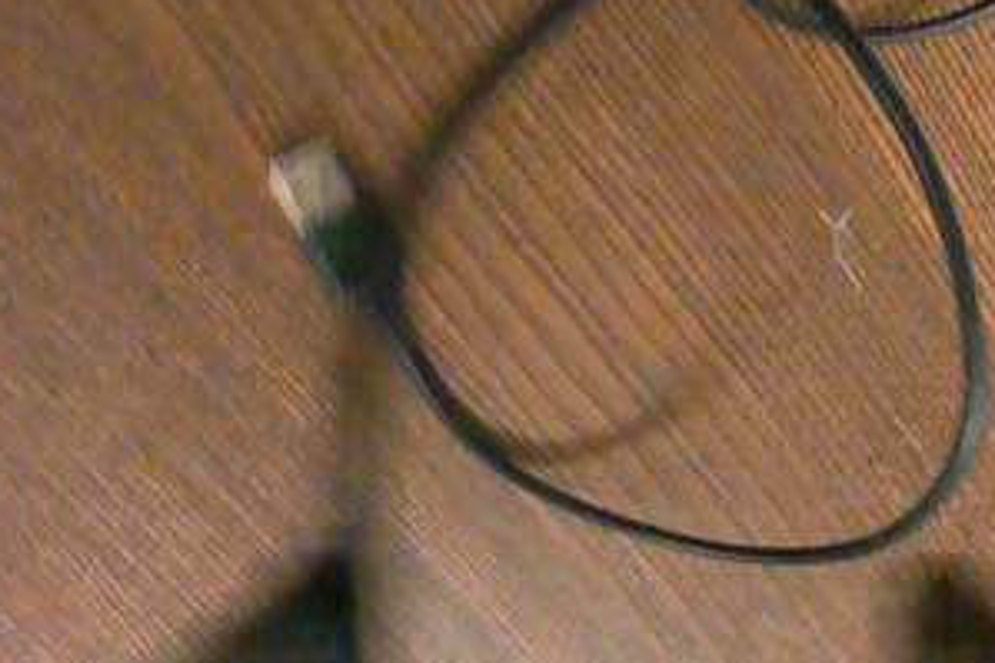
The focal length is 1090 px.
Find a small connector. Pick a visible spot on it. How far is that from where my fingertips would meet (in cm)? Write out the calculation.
Where the fingertips would meet: pixel (646, 605), depth ~ 9.5 cm
Small connector: pixel (341, 221), depth ~ 22.4 cm
Forward = object depth - fingertip depth = 22.4 - 9.5 = 12.9 cm
Right of the fingertips ~ -6.4 cm
Down from the fingertips ~ -3.4 cm
Total distance = sqrt(forward**2 + right**2 + down**2) = sqrt(12.9**2 + (-6.4)**2 + (-3.4)**2) = 14.8 cm
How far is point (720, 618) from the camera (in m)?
0.250
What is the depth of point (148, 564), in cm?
21.9
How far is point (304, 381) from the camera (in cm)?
22.4
